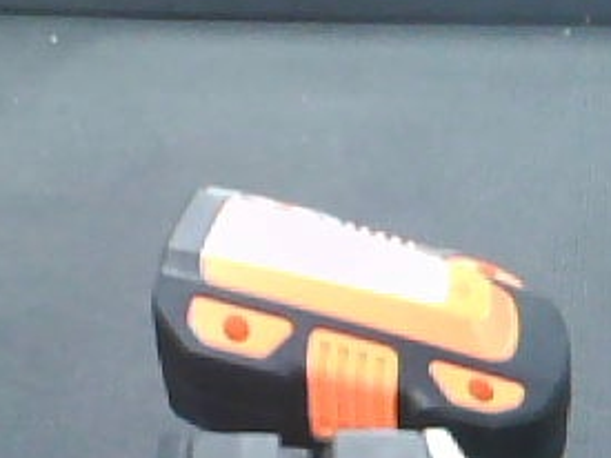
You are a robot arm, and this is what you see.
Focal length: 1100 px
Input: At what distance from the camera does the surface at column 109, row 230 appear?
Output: Depth: 26.0 inches.
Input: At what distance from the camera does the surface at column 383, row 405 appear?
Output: Depth: 10.2 inches.
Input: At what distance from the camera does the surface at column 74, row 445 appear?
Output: Depth: 19.4 inches.
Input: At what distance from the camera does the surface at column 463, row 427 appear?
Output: Depth: 10.0 inches.
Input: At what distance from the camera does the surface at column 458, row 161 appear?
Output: Depth: 27.5 inches.
